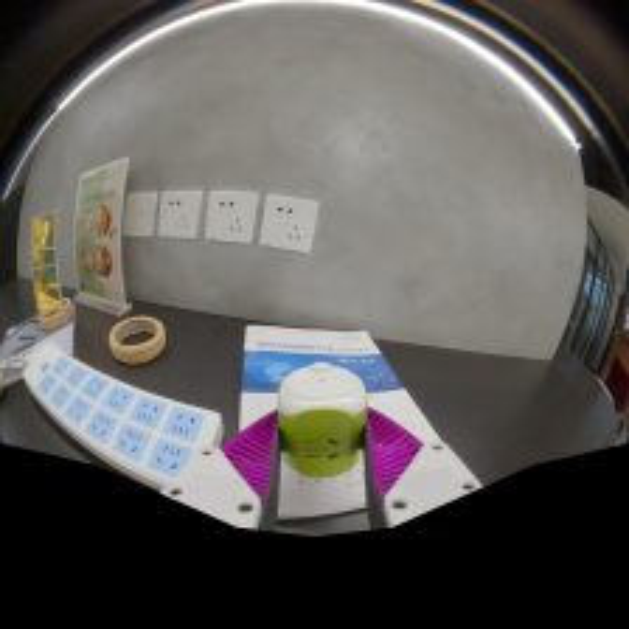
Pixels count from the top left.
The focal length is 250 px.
> In this picture, how far from the camera is the spot at pixel (273, 391), in inches?
Approximately 10.7in
> More than 9.5in between the camera and the spot at pixel (310, 124)?
Yep
> Estimate, in the real 3D scene, the distance from the spot at pixel (374, 192) to the spot at pixel (475, 138). I need it in inches.
Approximately 10.9in
> Range to the spot at pixel (270, 209), in inches?
Approximately 14.6in
> What's the distance between the spot at pixel (273, 391) and the spot at pixel (310, 124), in inches?
Approximately 16.0in
> What is the Euclidean distance between the spot at pixel (270, 209) and the spot at pixel (181, 183), in inches?
Approximately 7.1in
> How far away from the viewer does the spot at pixel (475, 138) sit, in inches?
Approximately 12.1in
